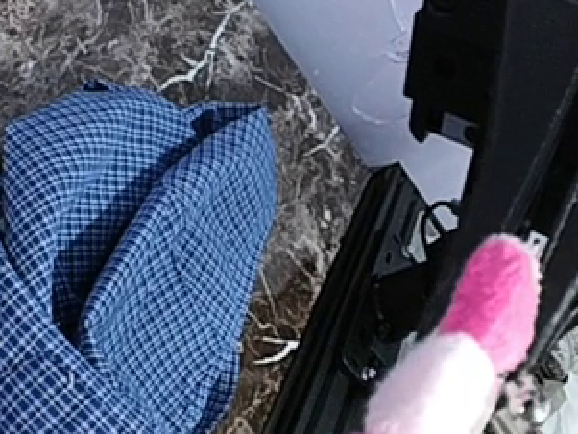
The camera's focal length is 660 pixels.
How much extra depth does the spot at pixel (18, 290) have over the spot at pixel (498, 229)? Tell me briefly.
Something like 14.6 cm.
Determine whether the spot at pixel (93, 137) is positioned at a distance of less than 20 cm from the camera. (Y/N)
N.
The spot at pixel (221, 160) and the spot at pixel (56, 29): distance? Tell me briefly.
About 15.6 cm apart.
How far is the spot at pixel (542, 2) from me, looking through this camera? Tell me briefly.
About 12.0 cm from the camera.
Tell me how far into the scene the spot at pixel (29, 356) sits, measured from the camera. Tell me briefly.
Maybe 24.5 cm.
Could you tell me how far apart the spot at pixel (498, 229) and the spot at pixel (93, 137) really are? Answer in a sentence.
My estimate is 27.1 cm.
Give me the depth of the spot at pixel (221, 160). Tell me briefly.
Depth: 41.9 cm.
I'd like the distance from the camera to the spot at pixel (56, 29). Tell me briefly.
43.6 cm or so.
